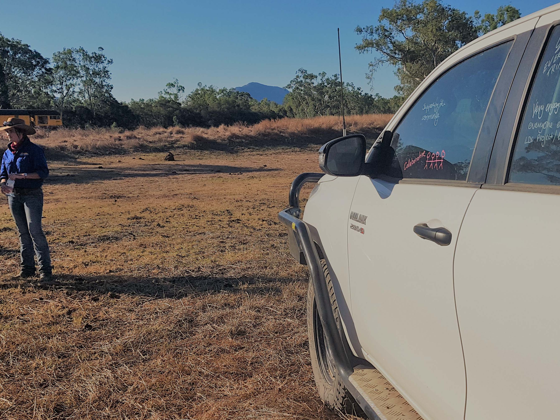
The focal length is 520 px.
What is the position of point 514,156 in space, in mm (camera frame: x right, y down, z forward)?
(743, -170, 1589)

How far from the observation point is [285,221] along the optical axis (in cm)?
355

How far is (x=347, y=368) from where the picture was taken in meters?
2.50

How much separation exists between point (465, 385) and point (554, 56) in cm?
105

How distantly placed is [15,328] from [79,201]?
9460mm

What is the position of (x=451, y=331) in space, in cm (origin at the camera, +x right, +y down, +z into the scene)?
(53, 37, 156)

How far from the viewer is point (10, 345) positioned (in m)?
4.25

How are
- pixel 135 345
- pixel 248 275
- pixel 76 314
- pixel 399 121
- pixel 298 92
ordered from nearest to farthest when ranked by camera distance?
pixel 399 121 < pixel 135 345 < pixel 76 314 < pixel 248 275 < pixel 298 92

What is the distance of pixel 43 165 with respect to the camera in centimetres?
598

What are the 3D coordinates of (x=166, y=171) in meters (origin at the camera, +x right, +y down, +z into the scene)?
(-4.60, -1.56, 21.37)

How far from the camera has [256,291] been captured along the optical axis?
5344mm

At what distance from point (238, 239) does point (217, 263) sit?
146 centimetres

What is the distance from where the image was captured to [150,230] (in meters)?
9.13

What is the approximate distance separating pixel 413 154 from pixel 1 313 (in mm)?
4436

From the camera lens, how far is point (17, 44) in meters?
72.4

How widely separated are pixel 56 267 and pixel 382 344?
18.4 feet

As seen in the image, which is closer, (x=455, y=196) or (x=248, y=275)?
(x=455, y=196)

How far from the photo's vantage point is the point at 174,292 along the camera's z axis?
18.0ft

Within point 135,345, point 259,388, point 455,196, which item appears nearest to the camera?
point 455,196

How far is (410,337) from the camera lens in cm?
184

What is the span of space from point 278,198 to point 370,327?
35.2 ft

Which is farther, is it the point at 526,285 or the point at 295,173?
the point at 295,173

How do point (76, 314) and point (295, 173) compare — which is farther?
point (295, 173)
